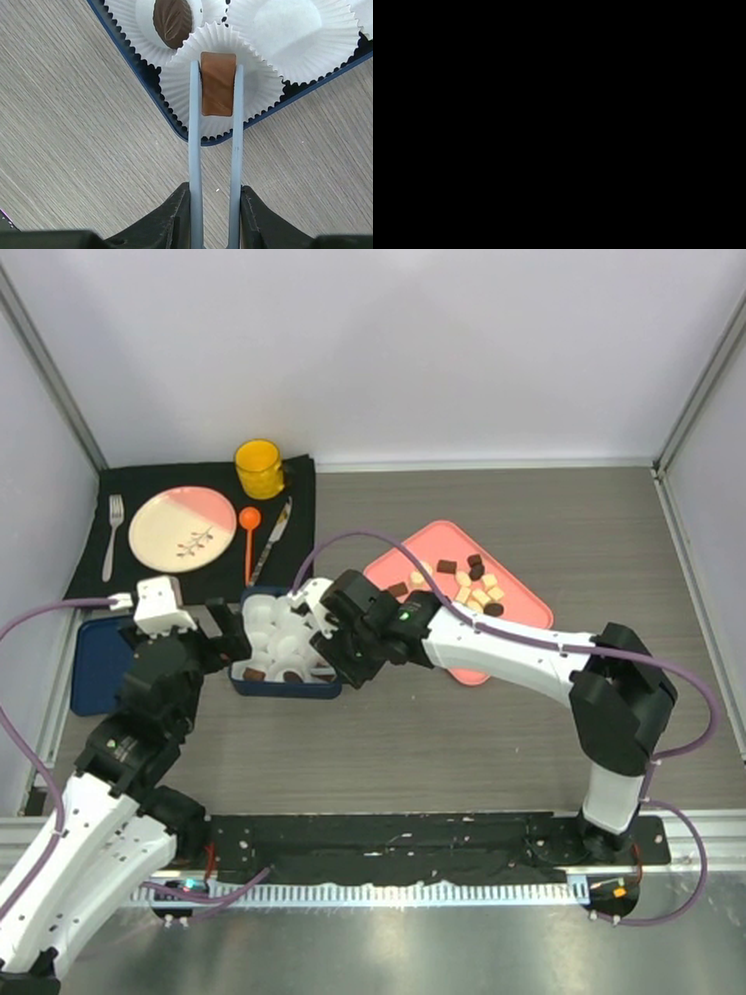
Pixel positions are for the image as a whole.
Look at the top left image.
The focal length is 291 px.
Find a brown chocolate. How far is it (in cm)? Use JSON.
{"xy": [219, 81], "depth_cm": 14.3}
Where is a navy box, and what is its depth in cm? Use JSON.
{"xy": [133, 62], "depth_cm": 16.5}
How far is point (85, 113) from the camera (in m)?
0.226
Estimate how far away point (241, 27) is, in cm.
18.3
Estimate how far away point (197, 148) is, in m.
0.133
